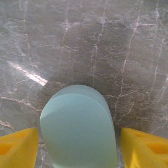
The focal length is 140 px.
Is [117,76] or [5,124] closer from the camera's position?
[117,76]

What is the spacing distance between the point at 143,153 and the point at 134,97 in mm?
34

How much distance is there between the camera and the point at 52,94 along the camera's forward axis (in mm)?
95

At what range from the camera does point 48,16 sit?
8.1cm

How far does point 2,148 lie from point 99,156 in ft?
0.17

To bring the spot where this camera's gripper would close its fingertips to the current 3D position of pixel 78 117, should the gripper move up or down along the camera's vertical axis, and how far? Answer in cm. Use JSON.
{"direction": "up", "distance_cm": 1.7}

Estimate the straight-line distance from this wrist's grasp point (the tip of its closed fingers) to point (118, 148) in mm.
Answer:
32

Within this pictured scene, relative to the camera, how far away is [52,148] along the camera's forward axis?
7.9 centimetres

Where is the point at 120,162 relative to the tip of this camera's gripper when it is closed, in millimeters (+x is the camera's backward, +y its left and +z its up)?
(-11, -31, -25)

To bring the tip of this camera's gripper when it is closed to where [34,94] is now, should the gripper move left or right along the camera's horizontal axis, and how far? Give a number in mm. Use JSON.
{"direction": "left", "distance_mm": 32}

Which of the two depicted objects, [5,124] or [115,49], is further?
[5,124]

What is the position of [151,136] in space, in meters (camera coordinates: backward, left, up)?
(-0.078, -0.038, -0.029)

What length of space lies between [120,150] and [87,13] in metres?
0.10

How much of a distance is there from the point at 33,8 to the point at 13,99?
65 mm

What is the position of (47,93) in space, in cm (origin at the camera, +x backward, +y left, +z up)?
(-9.5, 2.6, -0.6)

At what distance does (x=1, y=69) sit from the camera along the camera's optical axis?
95mm

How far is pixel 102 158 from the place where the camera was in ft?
0.25

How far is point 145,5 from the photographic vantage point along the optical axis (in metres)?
0.07

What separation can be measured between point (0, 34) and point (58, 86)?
5.2cm

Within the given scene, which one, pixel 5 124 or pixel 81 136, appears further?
pixel 5 124

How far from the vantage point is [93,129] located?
0.238ft

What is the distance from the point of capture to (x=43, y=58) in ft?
0.29

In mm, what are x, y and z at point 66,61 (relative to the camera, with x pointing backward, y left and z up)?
(-87, 11, 15)

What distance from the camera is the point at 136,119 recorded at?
93 mm
